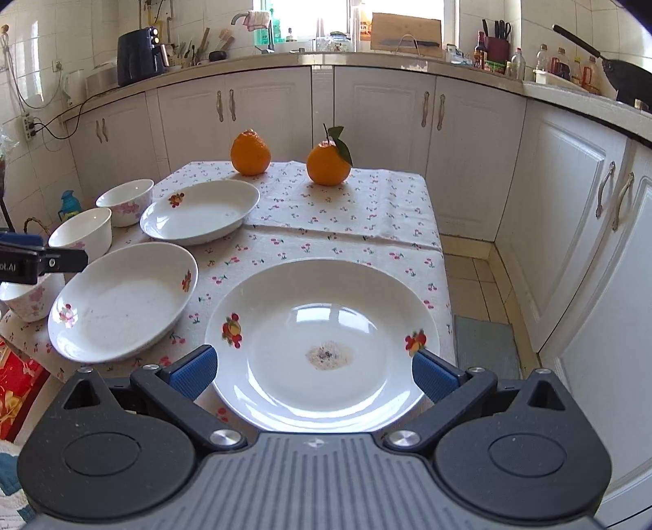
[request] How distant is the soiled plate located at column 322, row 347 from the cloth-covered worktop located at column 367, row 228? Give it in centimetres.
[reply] approx. 22.0 centimetres
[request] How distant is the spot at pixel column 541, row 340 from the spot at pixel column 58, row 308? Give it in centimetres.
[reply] approx. 109.0 centimetres
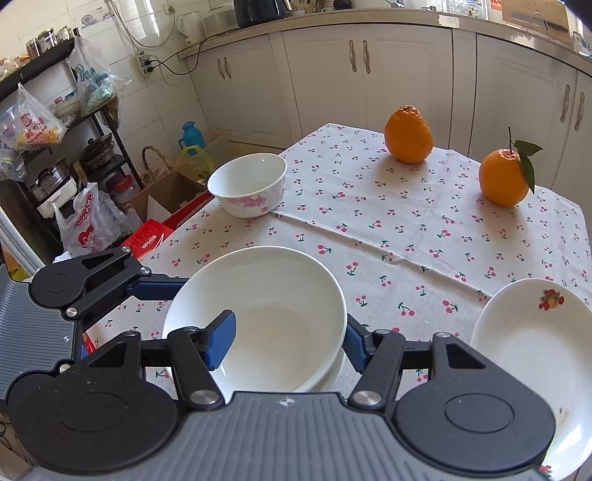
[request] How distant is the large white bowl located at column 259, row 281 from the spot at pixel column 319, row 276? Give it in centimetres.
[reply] approx. 4.2 centimetres
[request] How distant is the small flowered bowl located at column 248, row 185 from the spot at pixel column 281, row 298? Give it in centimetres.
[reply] approx. 27.1 centimetres
